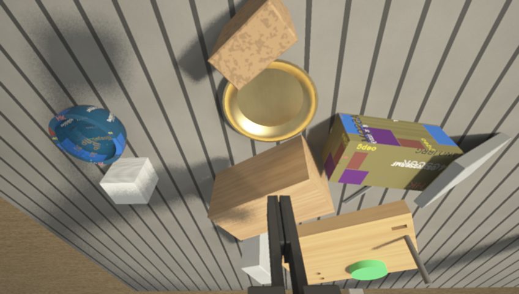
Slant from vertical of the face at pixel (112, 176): 0°
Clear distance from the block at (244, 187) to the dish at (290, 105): 0.4 inches
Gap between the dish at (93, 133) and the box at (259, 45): 4.6 inches
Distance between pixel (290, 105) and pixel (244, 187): 3.1 inches
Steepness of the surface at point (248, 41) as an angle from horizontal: 0°
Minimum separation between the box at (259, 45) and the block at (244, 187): 3.4 inches
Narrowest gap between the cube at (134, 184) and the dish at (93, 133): 0.5 inches
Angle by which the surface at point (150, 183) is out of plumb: 0°
